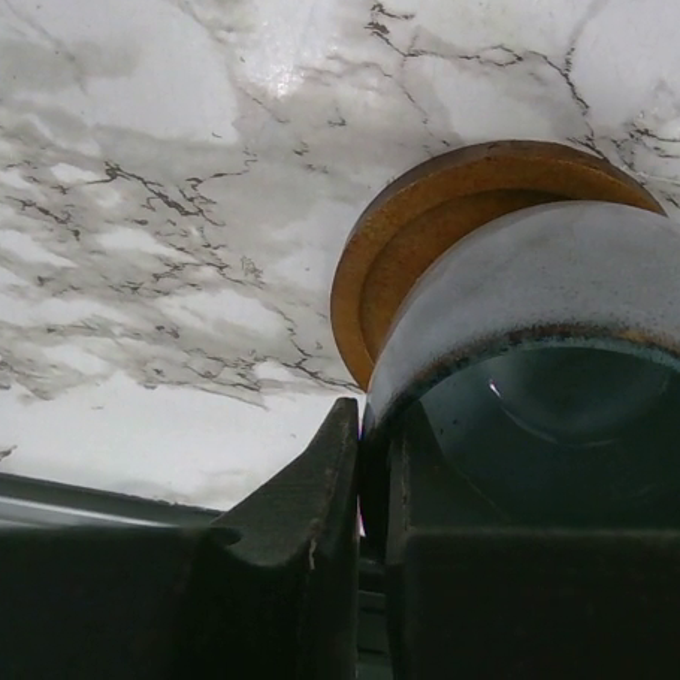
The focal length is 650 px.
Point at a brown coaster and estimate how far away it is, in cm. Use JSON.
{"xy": [498, 178], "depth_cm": 16.9}
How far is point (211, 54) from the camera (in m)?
0.167
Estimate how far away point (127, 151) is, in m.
0.186
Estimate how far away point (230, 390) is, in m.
0.241
